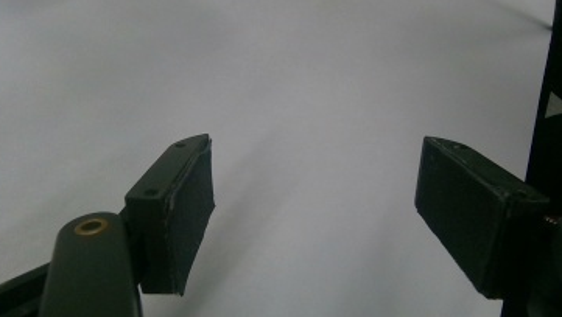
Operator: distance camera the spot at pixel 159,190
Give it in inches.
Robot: 2.9
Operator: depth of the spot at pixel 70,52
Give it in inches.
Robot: 6.3
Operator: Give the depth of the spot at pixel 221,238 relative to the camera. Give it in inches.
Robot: 5.6
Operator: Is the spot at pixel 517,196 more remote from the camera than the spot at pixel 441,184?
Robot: No
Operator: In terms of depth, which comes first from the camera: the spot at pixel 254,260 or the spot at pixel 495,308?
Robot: spot at pixel 254,260
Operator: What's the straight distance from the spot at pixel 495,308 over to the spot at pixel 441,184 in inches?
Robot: 4.7
